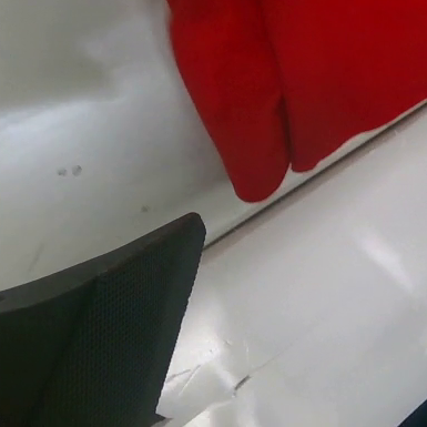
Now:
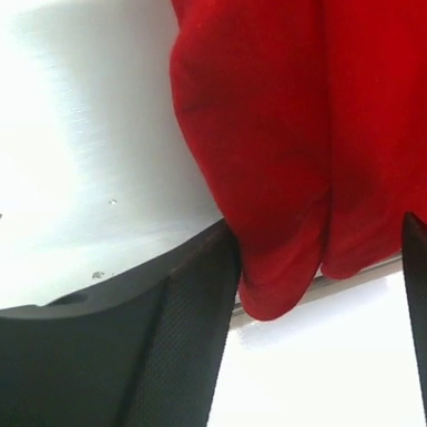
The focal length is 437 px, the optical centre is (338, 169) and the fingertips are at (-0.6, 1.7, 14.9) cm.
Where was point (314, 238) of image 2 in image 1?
[279, 140]
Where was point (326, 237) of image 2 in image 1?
[288, 141]
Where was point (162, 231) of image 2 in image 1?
[183, 163]
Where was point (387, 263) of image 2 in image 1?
[340, 159]
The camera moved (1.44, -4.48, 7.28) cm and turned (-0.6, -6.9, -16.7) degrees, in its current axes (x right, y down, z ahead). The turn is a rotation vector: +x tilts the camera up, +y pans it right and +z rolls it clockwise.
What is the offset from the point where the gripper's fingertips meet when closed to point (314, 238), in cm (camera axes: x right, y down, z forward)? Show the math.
Match in image 1: (279, 140)
Lens distortion: small
Corrected for the turn = (279, 140) rotated by (0.6, 6.9, 16.7) degrees = (343, 128)
Disparity in y = 128 - 238 = -110 px
Pixels from centre = 128 - 169 = -41 px
Depth = (focal length * move down - pixels from centre * move ahead) / disparity = (437 * (-4.48) - (-41) * 7.28) / (-110) = (-1957.76 - (-298.48)) / (-110) = -1659.28 / (-110) = 15.1 cm
Right of the camera = (x - centre x) * depth / focal length = (314 - 338) * 15.1 / 437 = -0.8 cm
Down from the camera = (y - centre y) * depth / focal length = (238 - 169) * 15.1 / 437 = 2.4 cm
Offset = (right, down, depth) - fingertips = (-0.8, 2.4, 15.1) - (-0.6, 1.7, 14.9) = (-0.2, 0.7, 0.2) cm
Between the fingers? yes
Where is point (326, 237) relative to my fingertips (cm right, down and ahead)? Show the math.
Match in image 1: (288, 141)
Lens distortion: small
Corrected for the turn = (288, 141) rotated by (0.6, 6.9, 16.7) degrees = (351, 131)
Disparity in y = 131 - 237 = -106 px
Pixels from centre = 131 - 169 = -38 px
Depth = (focal length * move down - pixels from centre * move ahead) / disparity = (437 * (-4.48) - (-38) * 7.28) / (-106) = (-1957.76 - (-276.64)) / (-106) = -1681.12 / (-106) = 15.9 cm
Right of the camera = (x - centre x) * depth / focal length = (326 - 338) * 15.9 / 437 = -0.4 cm
Down from the camera = (y - centre y) * depth / focal length = (237 - 169) * 15.9 / 437 = 2.5 cm
Offset = (right, down, depth) - fingertips = (-0.4, 2.5, 15.9) - (-0.6, 1.7, 14.9) = (0.2, 0.8, 1.0) cm
Between the fingers? maybe
